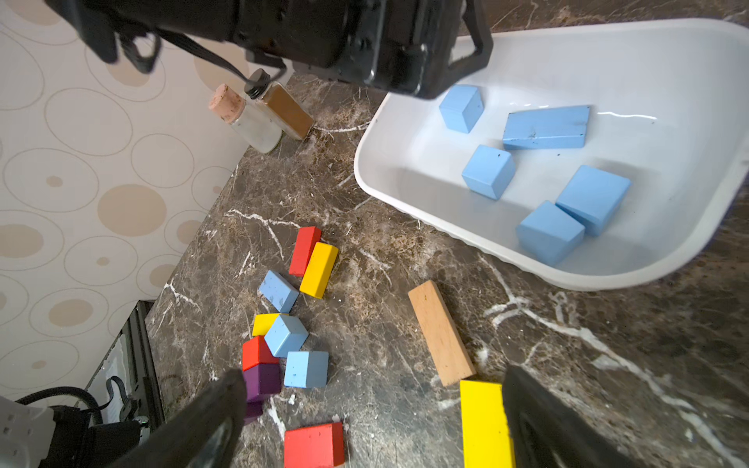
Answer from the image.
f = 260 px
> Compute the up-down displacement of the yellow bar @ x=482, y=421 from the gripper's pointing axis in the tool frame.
down: 9.9 centimeters
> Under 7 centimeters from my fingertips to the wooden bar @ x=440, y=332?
no
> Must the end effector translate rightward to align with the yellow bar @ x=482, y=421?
yes
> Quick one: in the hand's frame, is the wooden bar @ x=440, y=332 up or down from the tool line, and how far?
down: 7.5 centimeters
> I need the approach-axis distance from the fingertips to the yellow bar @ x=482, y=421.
4.3 centimeters
